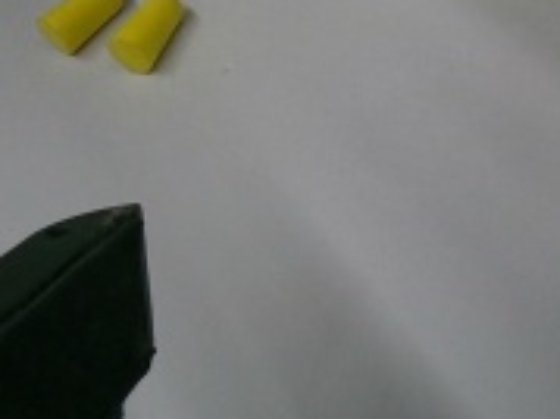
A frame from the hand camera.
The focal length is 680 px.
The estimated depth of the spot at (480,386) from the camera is 13 centimeters.
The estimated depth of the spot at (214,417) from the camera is 14 centimeters.
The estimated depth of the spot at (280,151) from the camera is 17 centimeters.
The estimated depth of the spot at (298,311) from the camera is 15 centimeters.
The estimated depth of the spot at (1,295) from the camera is 7 centimeters.
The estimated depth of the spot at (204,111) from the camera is 19 centimeters.
